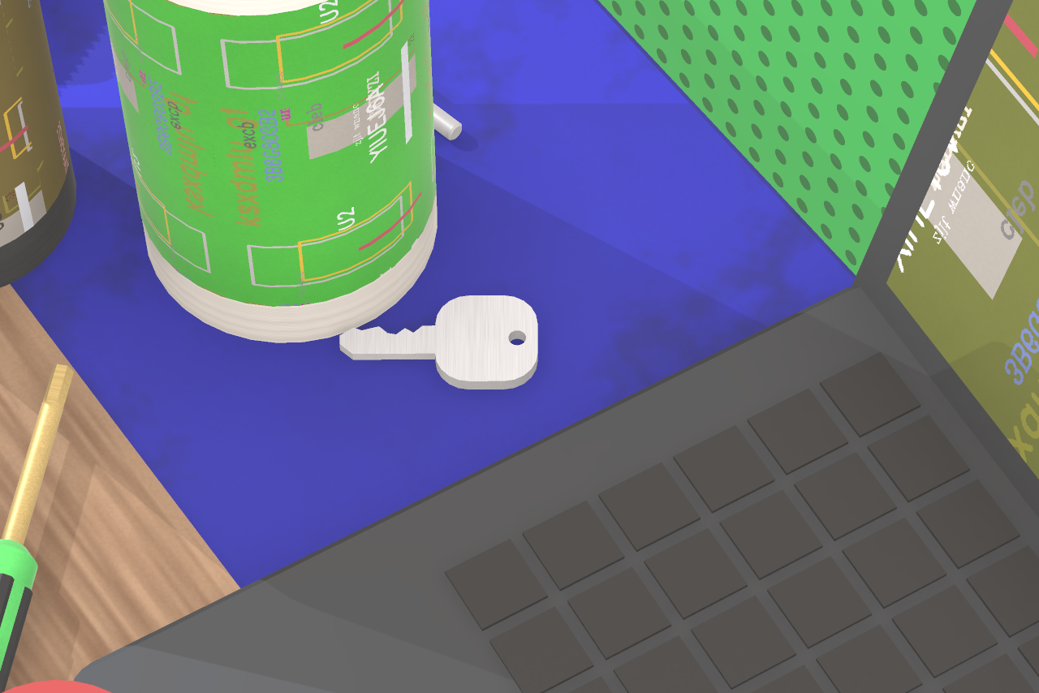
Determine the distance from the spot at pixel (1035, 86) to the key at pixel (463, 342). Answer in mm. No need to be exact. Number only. 150
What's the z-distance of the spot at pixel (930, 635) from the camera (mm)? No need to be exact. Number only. 667
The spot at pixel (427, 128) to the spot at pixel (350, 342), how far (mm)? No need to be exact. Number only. 55
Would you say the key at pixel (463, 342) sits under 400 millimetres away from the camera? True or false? False
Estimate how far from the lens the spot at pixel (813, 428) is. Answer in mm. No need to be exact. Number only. 695
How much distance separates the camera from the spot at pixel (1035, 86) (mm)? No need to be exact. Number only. 643
